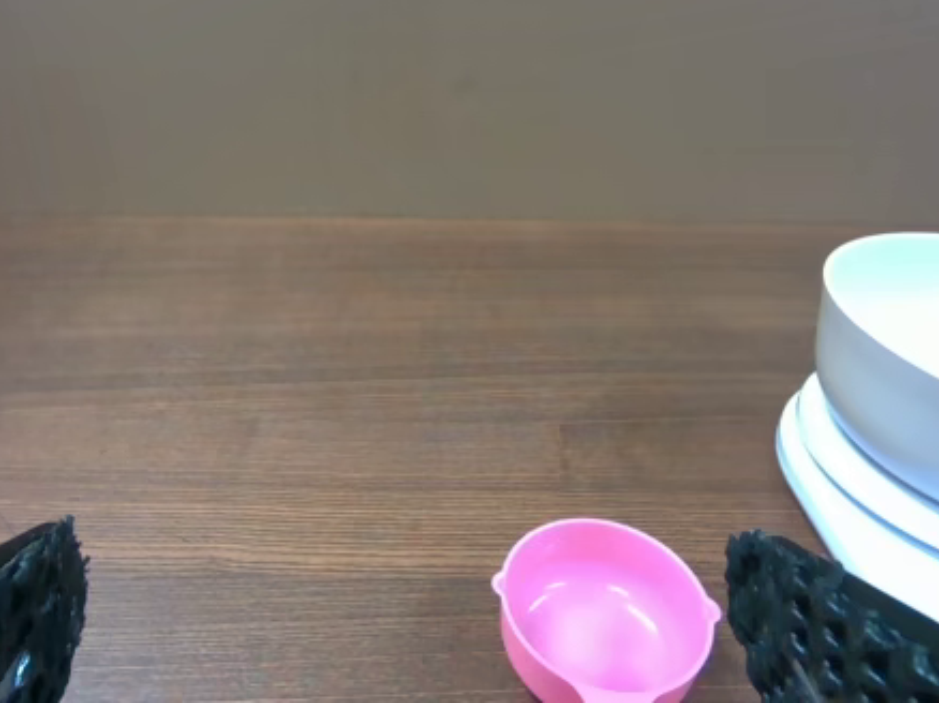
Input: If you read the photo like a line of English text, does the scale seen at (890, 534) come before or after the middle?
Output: after
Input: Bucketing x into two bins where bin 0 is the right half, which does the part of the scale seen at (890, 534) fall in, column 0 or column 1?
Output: column 0
